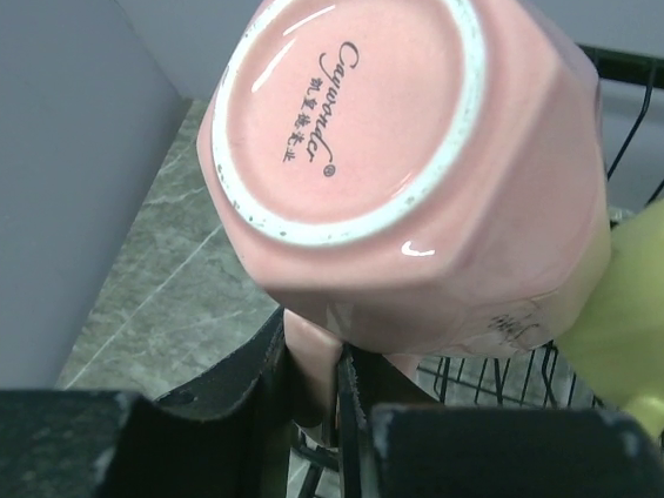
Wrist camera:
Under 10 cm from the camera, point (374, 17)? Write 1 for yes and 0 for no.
1
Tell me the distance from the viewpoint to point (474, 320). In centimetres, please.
8.5 cm
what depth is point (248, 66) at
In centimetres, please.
8.5 cm
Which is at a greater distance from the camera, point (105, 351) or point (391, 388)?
Point (105, 351)
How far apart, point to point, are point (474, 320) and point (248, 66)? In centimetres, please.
6.3 cm
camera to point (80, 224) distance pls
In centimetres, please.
45.8 cm
